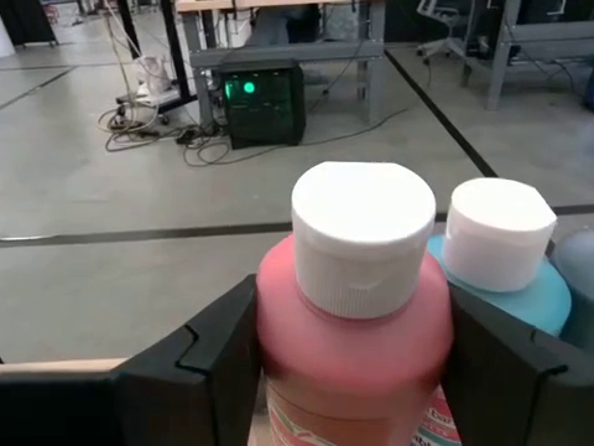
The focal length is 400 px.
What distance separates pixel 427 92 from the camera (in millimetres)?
3419

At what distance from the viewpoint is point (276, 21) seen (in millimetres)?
2572

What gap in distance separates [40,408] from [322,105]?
11.182 ft

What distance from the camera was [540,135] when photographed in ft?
8.410

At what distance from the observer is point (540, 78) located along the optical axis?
338.1cm

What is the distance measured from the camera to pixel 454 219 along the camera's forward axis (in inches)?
4.22

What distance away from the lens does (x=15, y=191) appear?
2.364m

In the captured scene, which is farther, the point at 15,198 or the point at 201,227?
the point at 15,198

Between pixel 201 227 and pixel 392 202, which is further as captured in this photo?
pixel 201 227

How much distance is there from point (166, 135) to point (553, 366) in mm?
3123

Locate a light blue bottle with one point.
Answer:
(503,299)

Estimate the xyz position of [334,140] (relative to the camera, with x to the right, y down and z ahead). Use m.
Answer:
(0.259, -0.561, 2.734)

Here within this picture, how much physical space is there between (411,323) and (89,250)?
202.6 cm

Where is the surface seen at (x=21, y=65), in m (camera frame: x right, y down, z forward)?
(-3.325, -1.907, 4.906)

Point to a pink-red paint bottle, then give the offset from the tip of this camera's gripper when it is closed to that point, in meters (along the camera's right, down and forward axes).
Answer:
[352,327], offset (-0.002, 0.003, -0.026)

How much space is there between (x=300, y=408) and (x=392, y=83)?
393.4 cm

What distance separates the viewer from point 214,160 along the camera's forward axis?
2586mm

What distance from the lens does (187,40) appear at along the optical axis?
262.3cm

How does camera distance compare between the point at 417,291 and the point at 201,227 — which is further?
the point at 201,227
